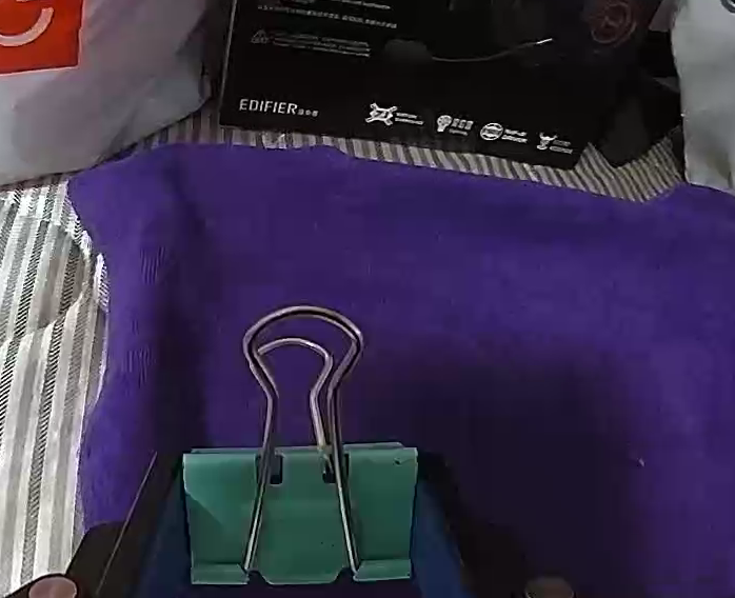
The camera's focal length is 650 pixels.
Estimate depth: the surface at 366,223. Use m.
0.266 m
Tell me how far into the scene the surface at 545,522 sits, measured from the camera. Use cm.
21.7 cm
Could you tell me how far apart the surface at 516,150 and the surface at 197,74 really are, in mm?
179 mm
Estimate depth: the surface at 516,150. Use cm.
35.4 cm
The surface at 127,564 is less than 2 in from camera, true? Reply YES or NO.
NO
